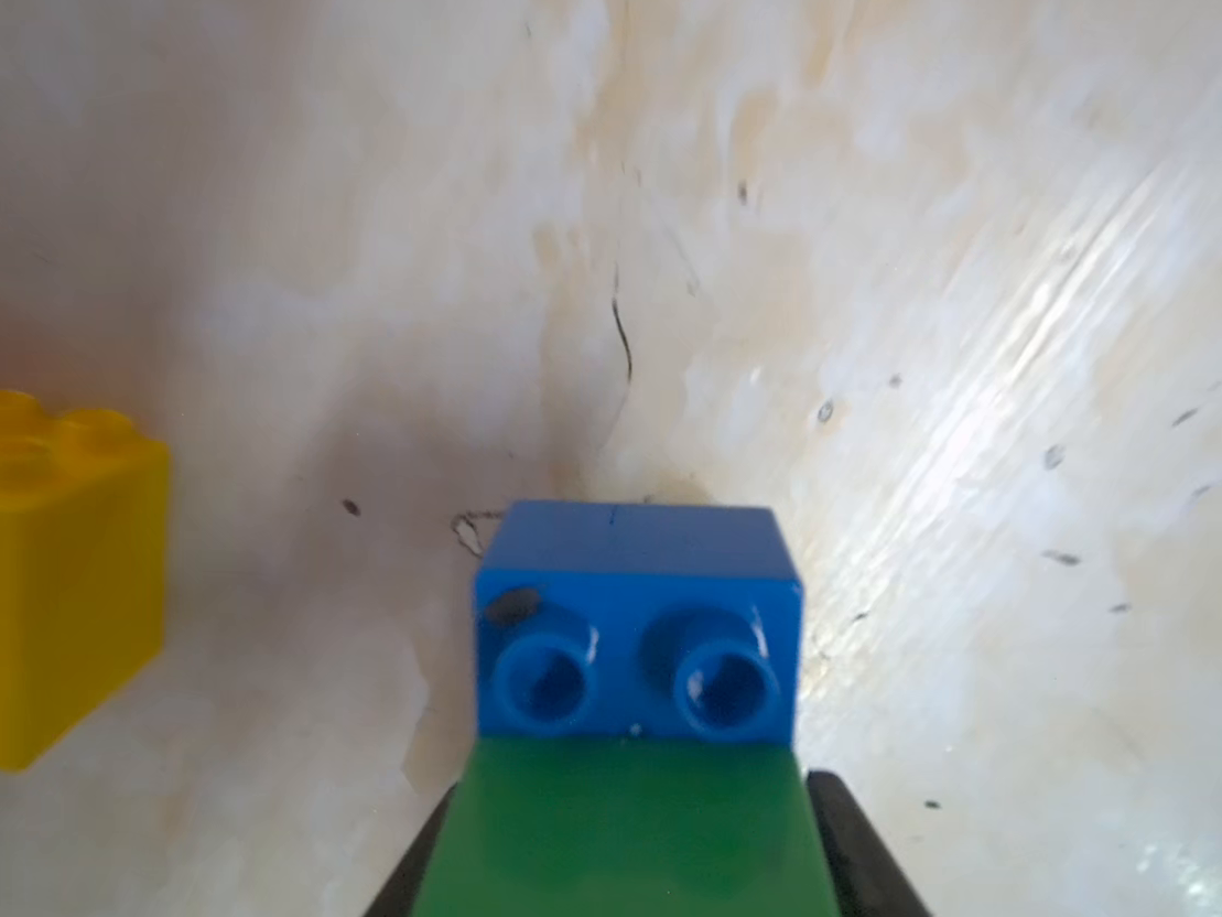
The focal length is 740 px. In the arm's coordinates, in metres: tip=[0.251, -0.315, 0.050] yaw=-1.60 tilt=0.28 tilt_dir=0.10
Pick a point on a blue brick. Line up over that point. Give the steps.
Blue brick: at (639, 618)
Going straight down, the gripper lands at: (641, 658)
Gap right in the image ≈ 0.001 m
Gap up in the image ≈ 0.032 m
Image right, in the arm's axes = (cos(yaw), sin(yaw)) = (cos(-1.60), sin(-1.60)) = (-0.029, -1.000)
Image up, in the arm's axes = (-sin(yaw), cos(yaw)) = (1.000, -0.029)
Move = gap right × image right + gap up × image up = 0.001 × (-0.029, -1.000) + 0.032 × (1.000, -0.029) = (0.032, -0.002) m
New position = tip + move = (0.251, -0.315) + (0.032, -0.002) = (0.283, -0.317) m
Distance to move = √(0.032² + (-0.002)²) = 0.032 m
Lined up before the move (within 0.02 m)? 0.032 ≥ 0.02, so no
